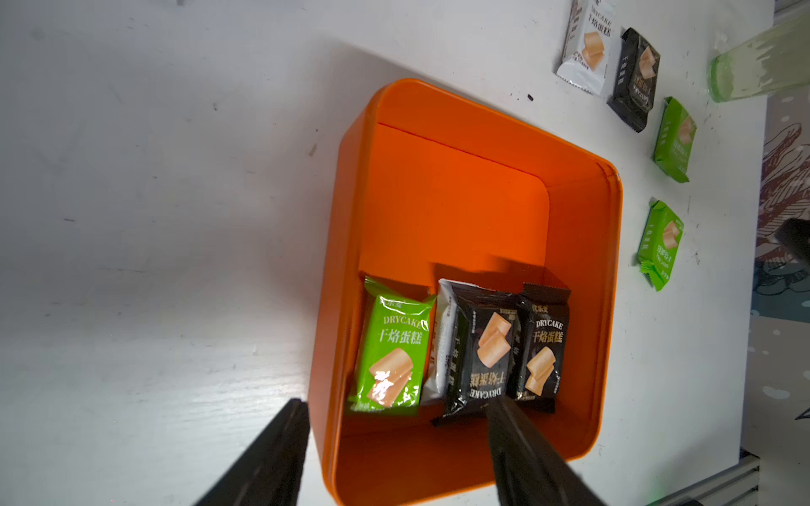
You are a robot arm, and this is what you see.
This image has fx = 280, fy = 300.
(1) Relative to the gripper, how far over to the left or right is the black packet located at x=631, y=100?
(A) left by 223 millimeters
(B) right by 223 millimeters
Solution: (B) right by 223 millimeters
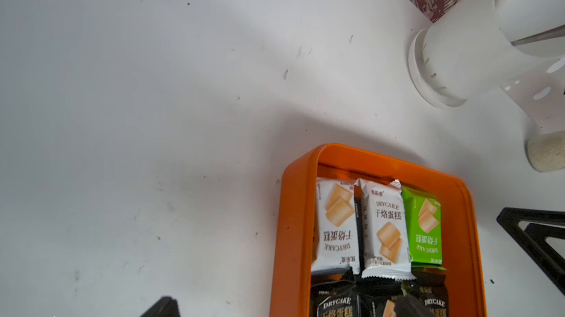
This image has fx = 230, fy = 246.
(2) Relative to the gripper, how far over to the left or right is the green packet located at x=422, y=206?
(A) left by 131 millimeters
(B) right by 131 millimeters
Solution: (B) right by 131 millimeters
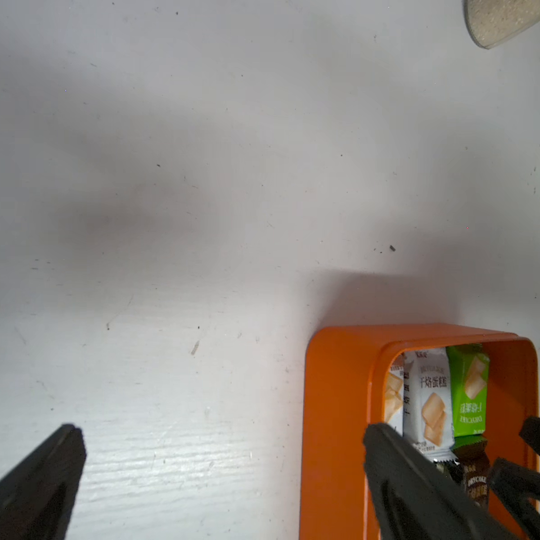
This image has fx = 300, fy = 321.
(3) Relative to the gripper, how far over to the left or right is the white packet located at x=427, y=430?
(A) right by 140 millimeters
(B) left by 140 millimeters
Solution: (A) right by 140 millimeters
